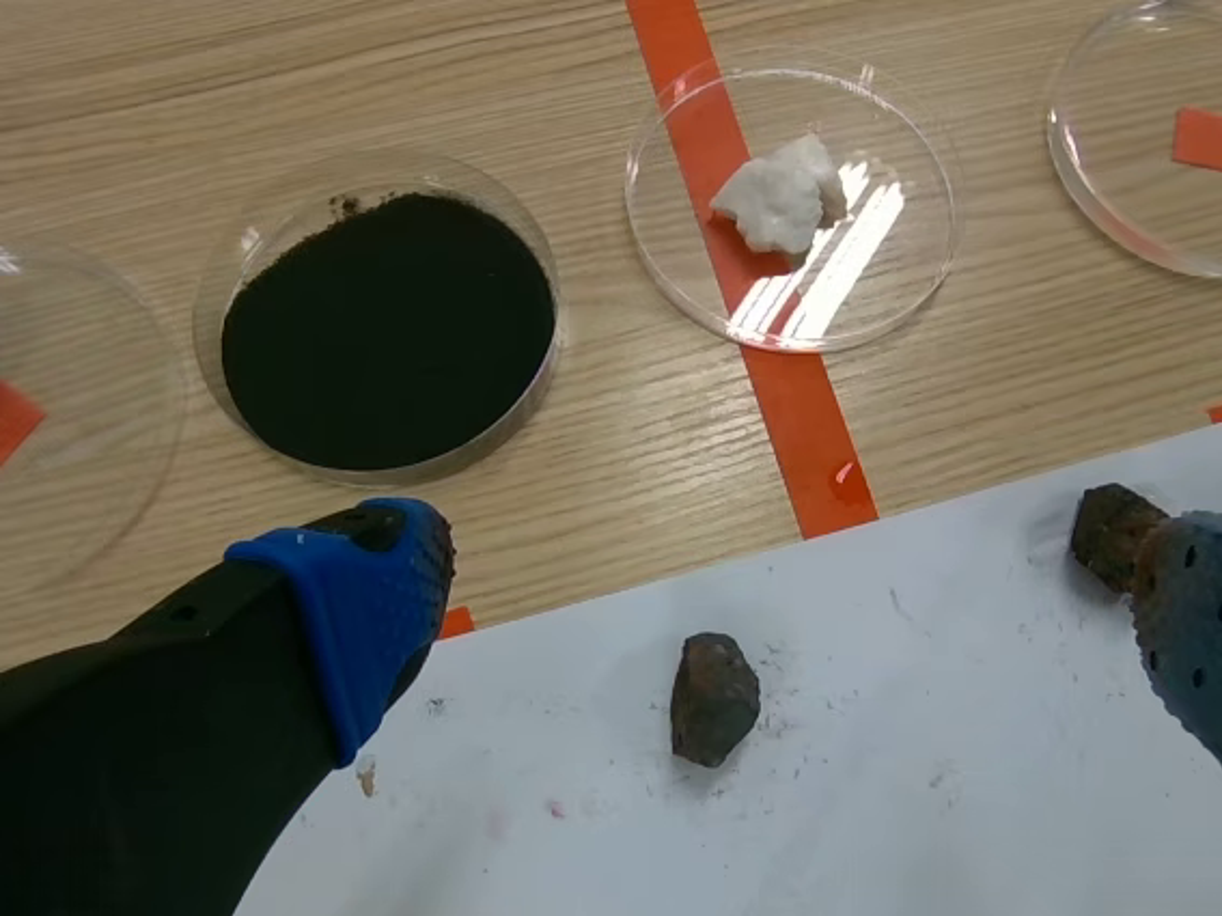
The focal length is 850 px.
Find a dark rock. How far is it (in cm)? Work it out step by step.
Position in the image: (716, 699)
Edges: (715, 634), (715, 766)
Size in pixels = 766 - 634 = 132 px
Physical size ≈ 2.9 cm
Distance from the camera = focal length · physical size / size in pixels = 850 · 2.9 / 132 = 18.7 cm
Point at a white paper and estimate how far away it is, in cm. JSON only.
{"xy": [964, 835], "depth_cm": 19.4}
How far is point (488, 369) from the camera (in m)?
0.213
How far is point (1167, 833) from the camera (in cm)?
19.7
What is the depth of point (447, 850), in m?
0.186
